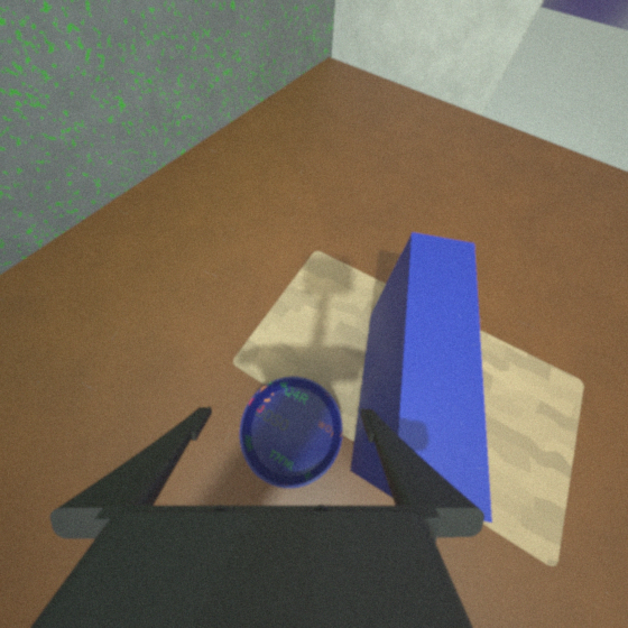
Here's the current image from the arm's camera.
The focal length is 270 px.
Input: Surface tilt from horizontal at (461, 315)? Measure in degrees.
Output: 0°.
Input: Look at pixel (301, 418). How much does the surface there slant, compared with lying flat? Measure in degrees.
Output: 0°.
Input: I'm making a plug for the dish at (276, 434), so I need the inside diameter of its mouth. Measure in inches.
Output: 4 in.
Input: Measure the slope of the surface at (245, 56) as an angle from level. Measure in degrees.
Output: 90°.
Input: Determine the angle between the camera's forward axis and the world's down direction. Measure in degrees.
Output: 26°.
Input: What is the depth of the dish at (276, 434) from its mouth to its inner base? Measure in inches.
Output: 1 in.
